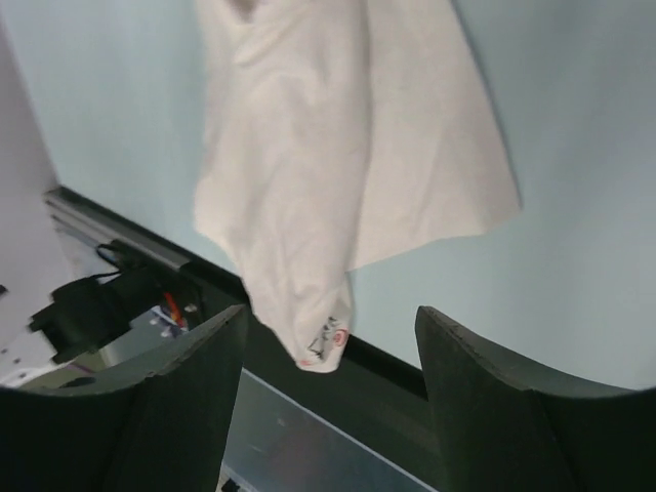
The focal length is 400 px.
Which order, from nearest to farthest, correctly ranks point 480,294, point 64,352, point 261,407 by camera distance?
point 480,294 < point 64,352 < point 261,407

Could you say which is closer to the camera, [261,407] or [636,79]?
[636,79]

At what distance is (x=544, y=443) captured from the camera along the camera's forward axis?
61mm

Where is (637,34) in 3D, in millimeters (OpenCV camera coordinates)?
(140, -95, 190)

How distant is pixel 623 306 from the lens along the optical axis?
253 mm

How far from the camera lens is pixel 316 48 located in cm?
28.1

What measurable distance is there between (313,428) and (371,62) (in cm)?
43.6

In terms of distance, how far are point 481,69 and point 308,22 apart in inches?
4.73

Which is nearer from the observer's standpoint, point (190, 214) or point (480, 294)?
point (480, 294)

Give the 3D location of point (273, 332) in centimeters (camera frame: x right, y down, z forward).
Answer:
(-7.3, 10.8, 47.4)

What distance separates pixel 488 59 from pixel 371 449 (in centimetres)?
42.0

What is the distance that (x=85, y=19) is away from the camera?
0.421 metres

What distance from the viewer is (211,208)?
0.439m

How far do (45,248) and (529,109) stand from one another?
2.673ft

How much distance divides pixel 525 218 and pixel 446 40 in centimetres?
12.0

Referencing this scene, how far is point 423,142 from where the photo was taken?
0.274 metres

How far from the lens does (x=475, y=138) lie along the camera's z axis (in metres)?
0.253

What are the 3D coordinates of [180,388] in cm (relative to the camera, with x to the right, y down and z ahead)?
(-3.1, 3.0, 8.1)

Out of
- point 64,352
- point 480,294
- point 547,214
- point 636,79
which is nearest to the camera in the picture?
point 636,79

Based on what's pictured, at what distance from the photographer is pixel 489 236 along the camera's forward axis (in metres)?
0.281

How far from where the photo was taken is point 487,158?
0.836 ft

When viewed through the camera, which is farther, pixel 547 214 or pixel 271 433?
pixel 271 433

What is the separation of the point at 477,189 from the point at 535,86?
0.070 meters
